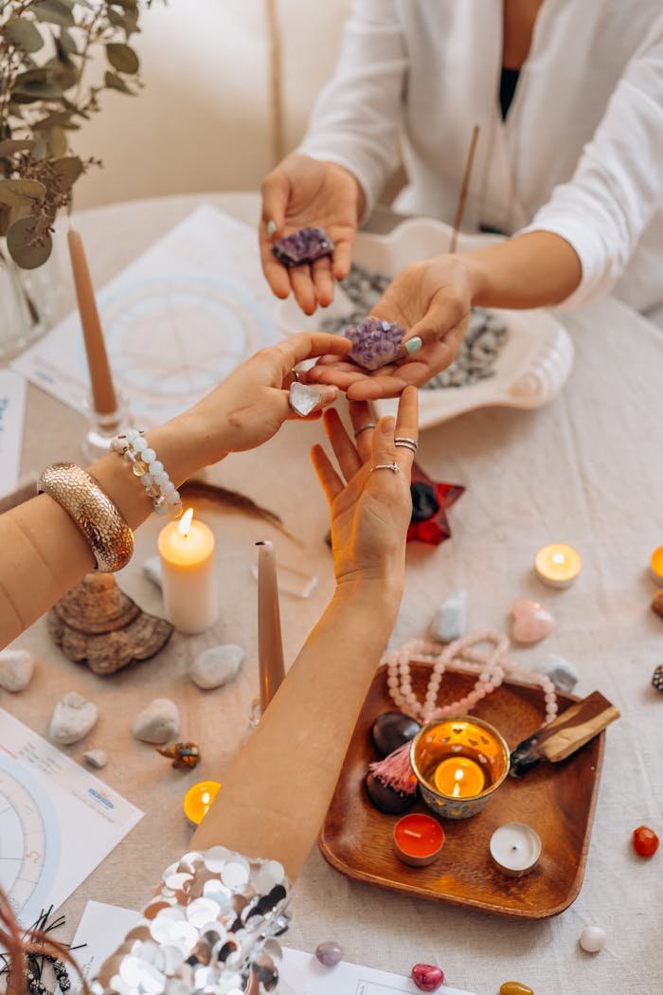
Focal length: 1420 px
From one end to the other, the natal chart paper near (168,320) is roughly 1.0 feet.
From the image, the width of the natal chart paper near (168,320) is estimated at 0.6 feet.
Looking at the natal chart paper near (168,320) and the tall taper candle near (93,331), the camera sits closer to the tall taper candle.
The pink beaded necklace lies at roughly 4.4 feet from the camera.
